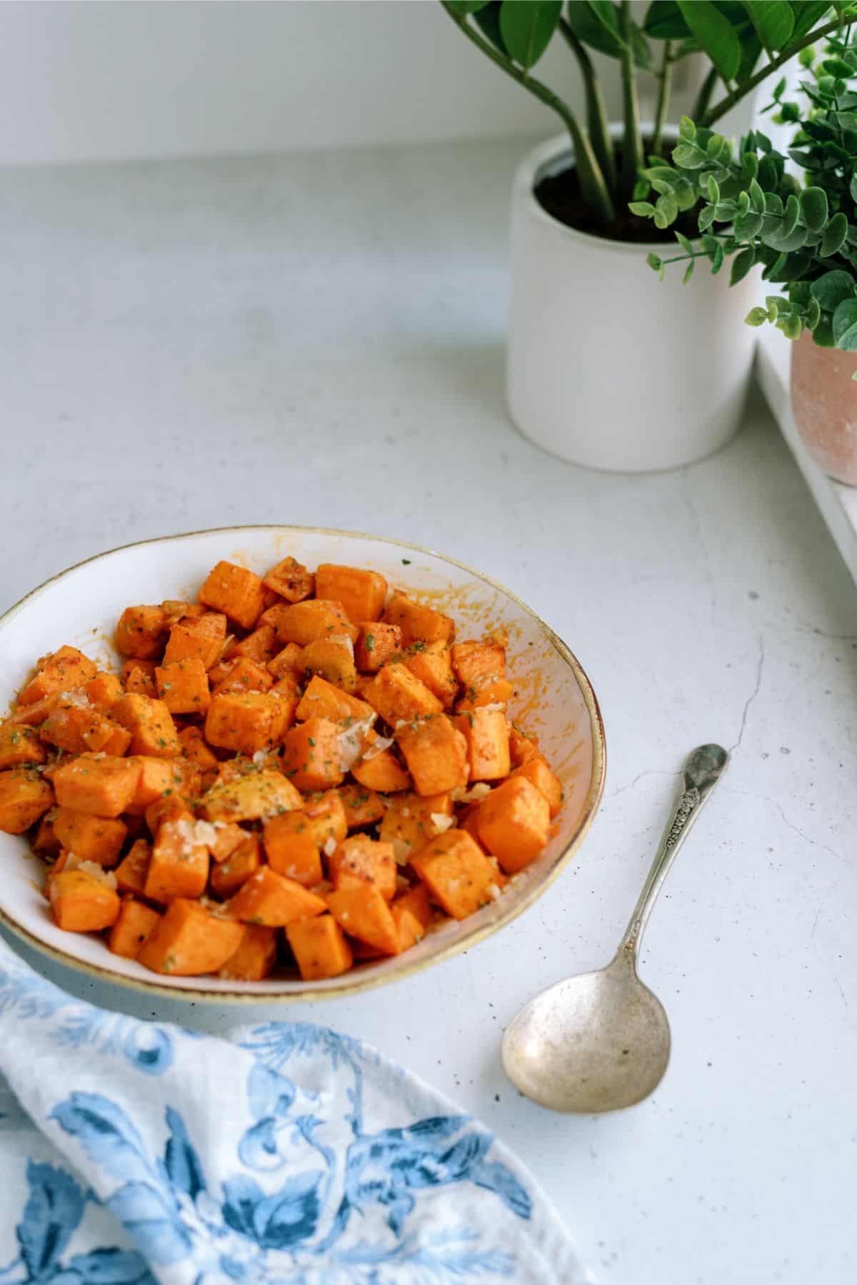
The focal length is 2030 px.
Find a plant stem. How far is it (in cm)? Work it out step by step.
Location: (594, 108)
Edges: (564, 18), (614, 194)
Apparent size = sqrt((614 - 564)^2 + (194 - 18)^2) = 183 px
Actual size ≈ 8.3 cm
Depth = focal length * actual size / apparent size = 2030 * 8.3 / 183 = 92.1 cm
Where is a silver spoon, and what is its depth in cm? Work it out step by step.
Location: (608, 1003)
Edges: (556, 1110), (718, 745)
Apparent size = sqrt((718 - 556)^2 + (1110 - 745)^2) = 399 px
Actual size ≈ 14.0 cm
Depth = focal length * actual size / apparent size = 2030 * 14.0 / 399 = 71.2 cm
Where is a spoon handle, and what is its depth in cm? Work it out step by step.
Location: (675, 835)
Edges: (618, 959), (713, 745)
Apparent size = sqrt((713 - 618)^2 + (959 - 745)^2) = 234 px
Actual size ≈ 9.2 cm
Depth = focal length * actual size / apparent size = 2030 * 9.2 / 234 = 79.8 cm
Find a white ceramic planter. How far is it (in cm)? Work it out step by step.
Location: (617, 343)
Edges: (511, 199), (707, 454)
Apparent size = sqrt((707 - 511)^2 + (454 - 199)^2) = 322 px
Actual size ≈ 14.8 cm
Depth = focal length * actual size / apparent size = 2030 * 14.8 / 322 = 93.3 cm
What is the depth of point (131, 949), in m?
0.69
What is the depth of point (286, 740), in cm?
74.9
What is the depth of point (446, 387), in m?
1.04
